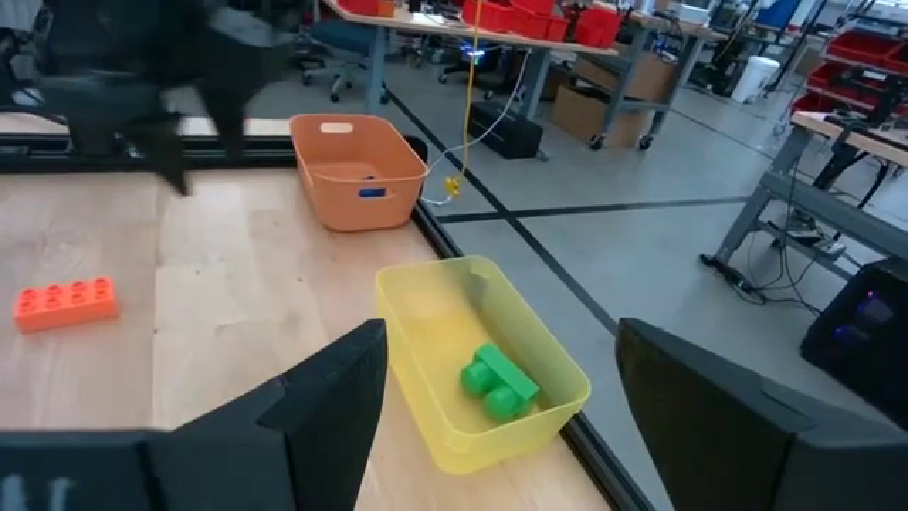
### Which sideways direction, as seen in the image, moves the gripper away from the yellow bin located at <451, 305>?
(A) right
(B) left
A

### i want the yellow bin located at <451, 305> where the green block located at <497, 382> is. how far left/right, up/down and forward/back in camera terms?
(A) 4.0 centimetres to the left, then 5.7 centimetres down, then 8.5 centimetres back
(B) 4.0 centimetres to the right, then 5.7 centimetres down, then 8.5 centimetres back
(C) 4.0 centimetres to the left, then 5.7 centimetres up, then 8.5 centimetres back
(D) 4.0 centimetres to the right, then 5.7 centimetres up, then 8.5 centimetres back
B

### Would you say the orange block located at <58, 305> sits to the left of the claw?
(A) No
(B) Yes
B

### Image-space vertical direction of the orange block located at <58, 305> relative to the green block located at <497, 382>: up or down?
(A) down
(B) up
B

